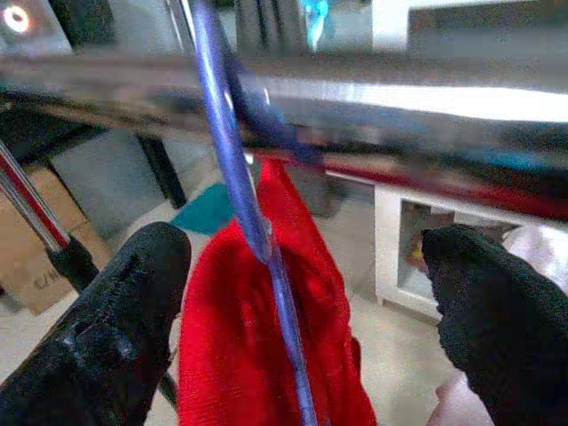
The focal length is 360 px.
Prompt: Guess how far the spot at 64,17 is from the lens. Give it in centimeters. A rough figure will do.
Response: 106

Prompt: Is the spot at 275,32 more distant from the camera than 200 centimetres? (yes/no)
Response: No

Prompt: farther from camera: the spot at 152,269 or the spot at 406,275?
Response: spot at 406,275

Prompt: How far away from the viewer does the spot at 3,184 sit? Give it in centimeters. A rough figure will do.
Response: 29

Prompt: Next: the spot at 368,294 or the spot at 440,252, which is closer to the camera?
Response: spot at 440,252

